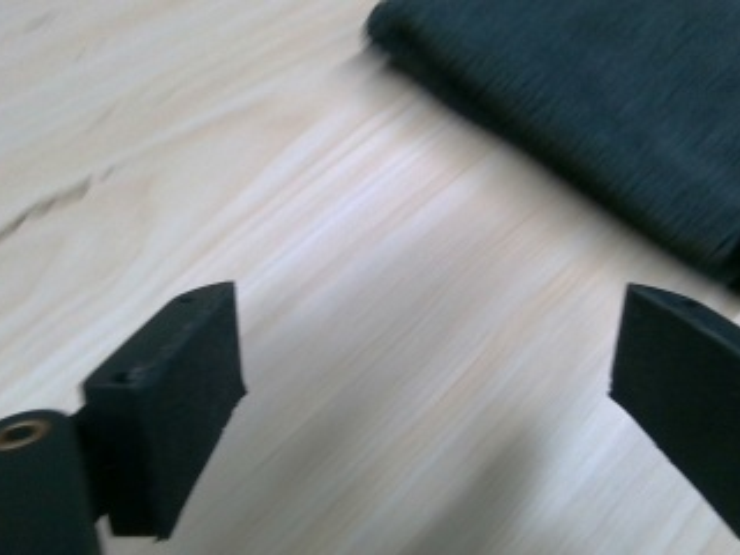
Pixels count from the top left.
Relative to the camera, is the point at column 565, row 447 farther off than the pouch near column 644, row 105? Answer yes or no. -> No
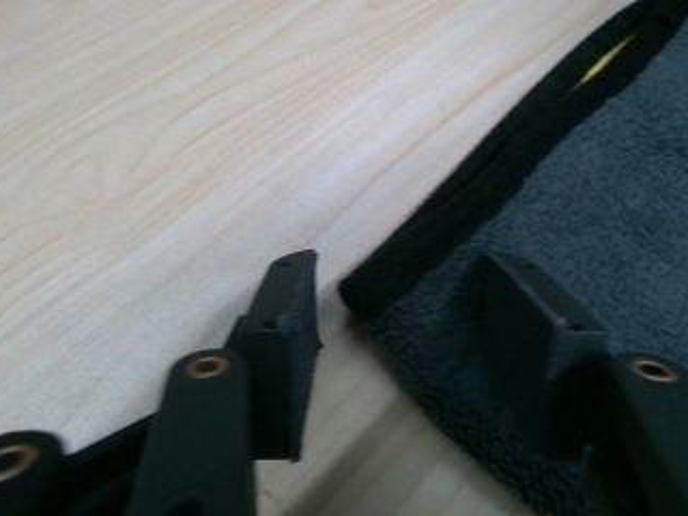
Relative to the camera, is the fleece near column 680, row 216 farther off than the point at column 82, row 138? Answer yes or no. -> No
